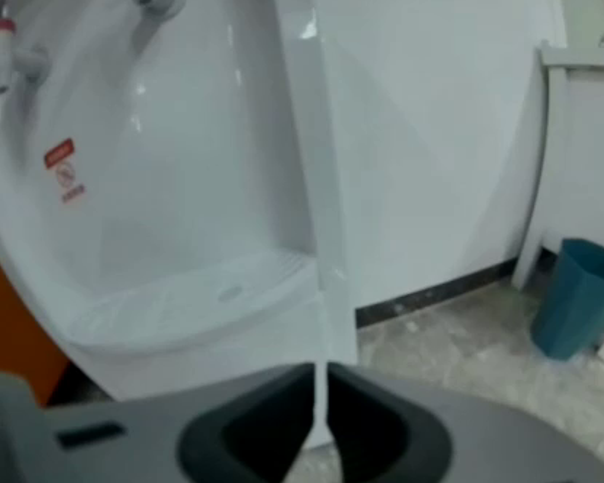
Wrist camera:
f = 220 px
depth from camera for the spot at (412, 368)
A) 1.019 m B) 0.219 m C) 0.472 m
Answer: C
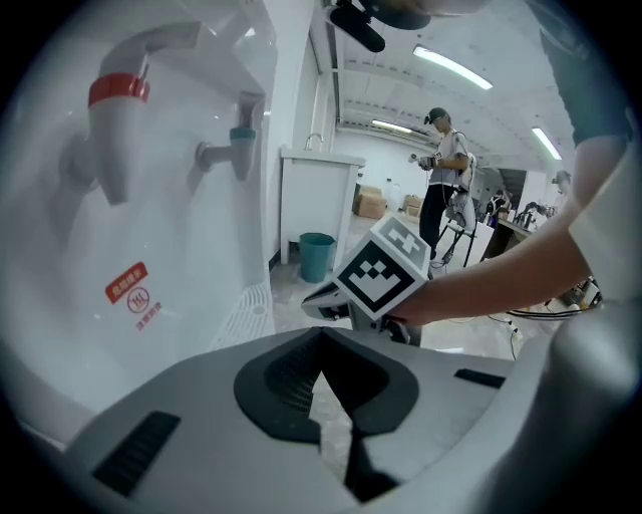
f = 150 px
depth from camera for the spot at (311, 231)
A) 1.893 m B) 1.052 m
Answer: B
